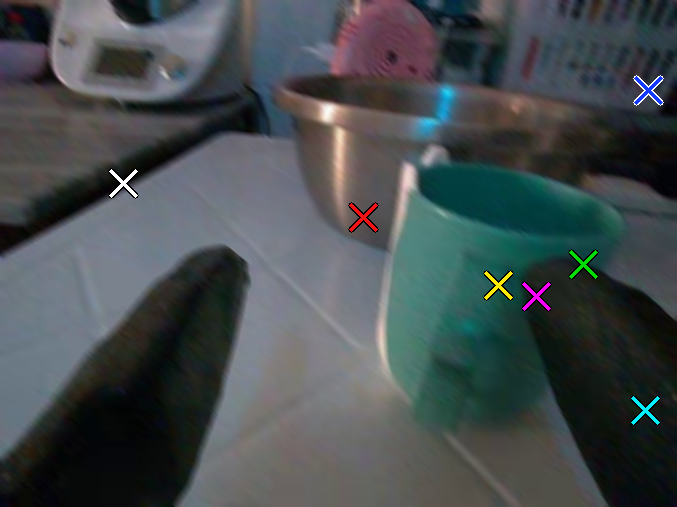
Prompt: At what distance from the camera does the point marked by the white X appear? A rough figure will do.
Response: Roughly 44 cm.

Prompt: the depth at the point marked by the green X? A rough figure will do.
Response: Roughly 9 cm.

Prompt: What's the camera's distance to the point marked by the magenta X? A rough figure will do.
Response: Roughly 10 cm.

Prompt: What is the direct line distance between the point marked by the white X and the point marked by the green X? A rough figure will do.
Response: Roughly 45 cm.

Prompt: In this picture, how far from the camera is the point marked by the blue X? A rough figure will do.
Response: Roughly 52 cm.

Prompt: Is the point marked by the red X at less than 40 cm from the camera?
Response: Yes.

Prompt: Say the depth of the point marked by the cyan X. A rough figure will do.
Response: Roughly 6 cm.

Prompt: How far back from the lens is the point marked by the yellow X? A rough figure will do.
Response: Roughly 12 cm.

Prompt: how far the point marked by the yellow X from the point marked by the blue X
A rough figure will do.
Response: Roughly 56 cm.

